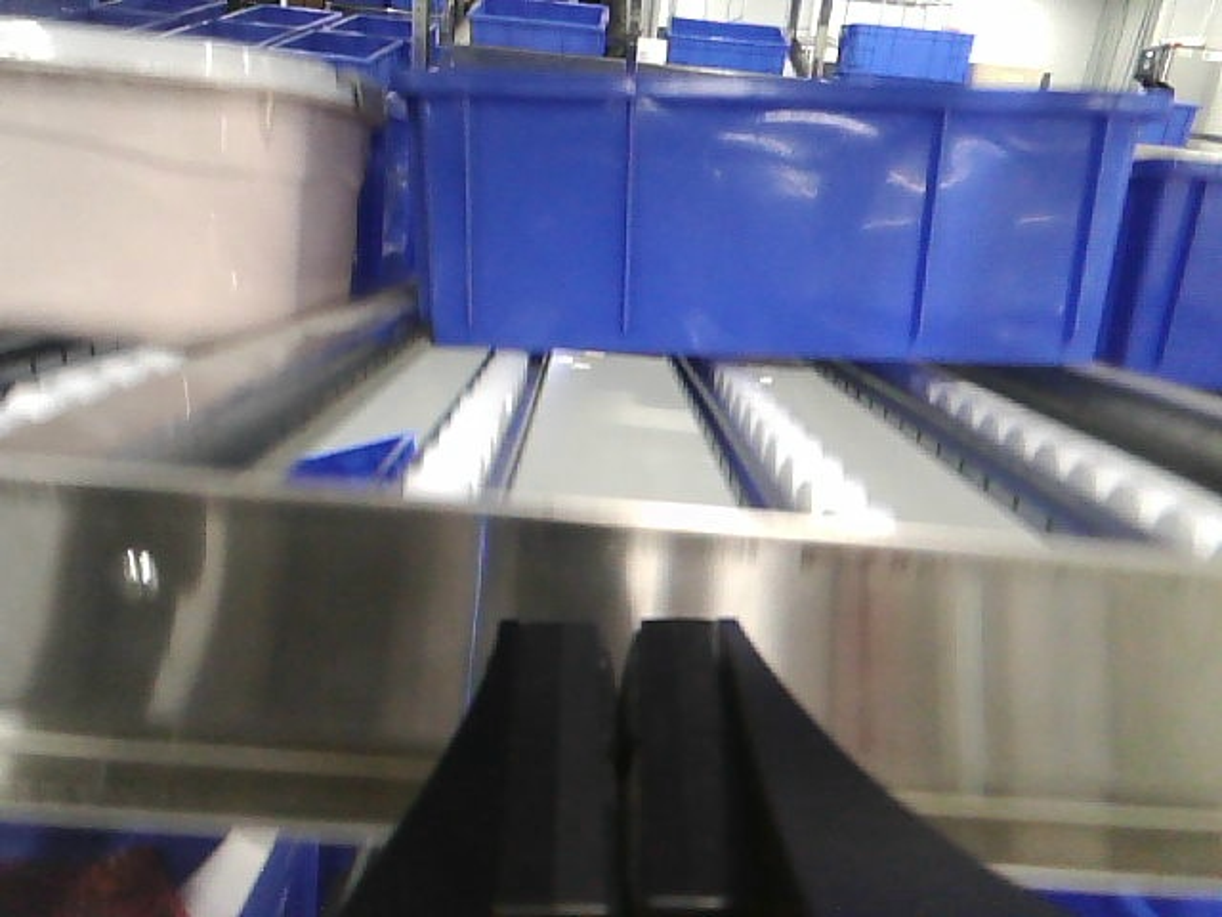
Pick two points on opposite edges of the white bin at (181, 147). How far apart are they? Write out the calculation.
Physical size ≈ 14.6 cm
Edge pixels: (160, 341), (193, 41)
Size in pixels = sqrt((193 - 160)^2 + (341 - 41)^2) = 302 px
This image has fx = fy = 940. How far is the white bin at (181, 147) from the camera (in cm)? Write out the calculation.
Depth = focal length * physical size / size in pixels = 940 * 14.6 / 302 = 45.4 cm
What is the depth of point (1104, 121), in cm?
56.8
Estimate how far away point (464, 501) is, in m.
0.220
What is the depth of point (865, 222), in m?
0.589
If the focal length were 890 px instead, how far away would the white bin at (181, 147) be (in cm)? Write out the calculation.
Depth = focal length * physical size / size in pixels = 890 * 14.6 / 302 = 43.0 cm
